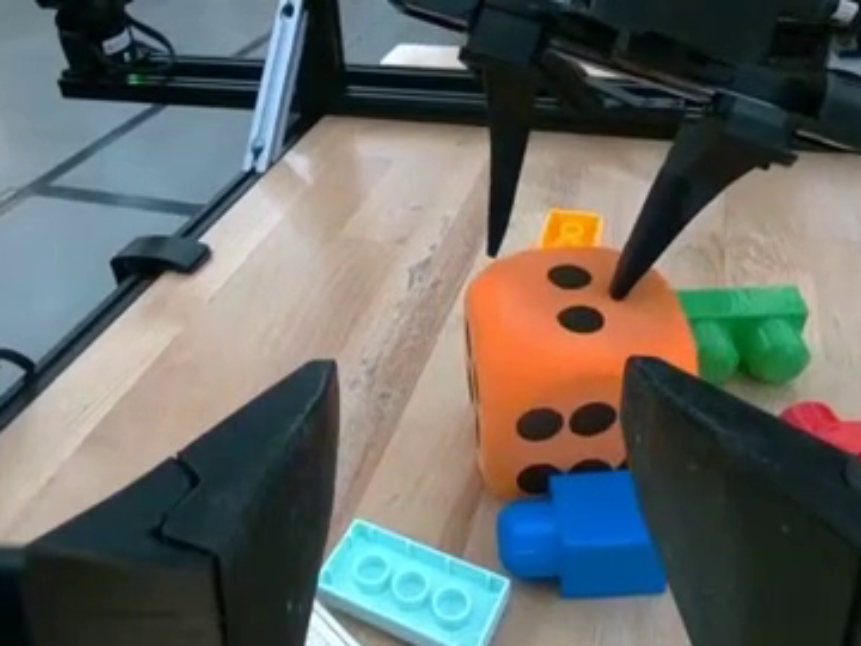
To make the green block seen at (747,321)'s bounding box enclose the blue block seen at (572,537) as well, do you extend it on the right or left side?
left

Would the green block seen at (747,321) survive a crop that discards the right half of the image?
no

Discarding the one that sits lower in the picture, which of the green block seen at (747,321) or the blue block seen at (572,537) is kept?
the green block

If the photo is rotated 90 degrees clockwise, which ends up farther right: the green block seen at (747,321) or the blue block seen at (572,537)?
the green block

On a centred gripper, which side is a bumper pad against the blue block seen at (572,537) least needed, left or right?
left

